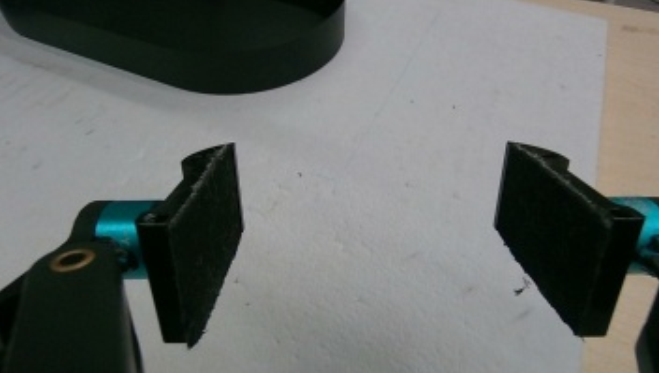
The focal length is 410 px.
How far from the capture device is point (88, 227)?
8.3cm

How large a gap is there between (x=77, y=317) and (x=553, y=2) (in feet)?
1.382

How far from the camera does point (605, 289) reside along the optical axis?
0.248ft

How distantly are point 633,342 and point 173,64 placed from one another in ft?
0.888

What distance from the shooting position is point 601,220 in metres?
0.073

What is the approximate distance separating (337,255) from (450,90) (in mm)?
142

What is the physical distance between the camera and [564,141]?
8.93 inches

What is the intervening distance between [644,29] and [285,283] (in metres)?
0.359

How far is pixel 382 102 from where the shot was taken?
0.831 feet

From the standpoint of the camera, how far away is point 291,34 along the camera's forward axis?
0.308m

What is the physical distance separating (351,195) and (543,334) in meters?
0.102

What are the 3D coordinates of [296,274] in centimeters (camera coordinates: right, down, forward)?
(-1.4, 3.8, 17.4)

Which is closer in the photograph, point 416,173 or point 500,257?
point 500,257

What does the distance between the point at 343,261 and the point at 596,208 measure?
11.6 centimetres

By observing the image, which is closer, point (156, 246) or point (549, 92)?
point (156, 246)

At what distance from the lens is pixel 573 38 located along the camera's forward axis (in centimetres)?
30.2

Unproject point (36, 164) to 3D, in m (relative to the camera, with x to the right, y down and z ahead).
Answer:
(-0.158, -0.012, 0.222)

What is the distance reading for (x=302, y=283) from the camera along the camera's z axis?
17.1 centimetres

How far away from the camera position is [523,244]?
99mm

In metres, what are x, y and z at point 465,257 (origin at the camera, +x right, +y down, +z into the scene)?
(0.060, 0.031, 0.178)

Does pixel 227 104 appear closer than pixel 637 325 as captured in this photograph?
No

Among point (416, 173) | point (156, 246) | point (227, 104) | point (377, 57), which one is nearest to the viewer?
point (156, 246)

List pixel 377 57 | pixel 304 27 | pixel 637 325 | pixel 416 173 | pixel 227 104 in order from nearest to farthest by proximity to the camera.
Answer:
pixel 637 325
pixel 416 173
pixel 227 104
pixel 377 57
pixel 304 27
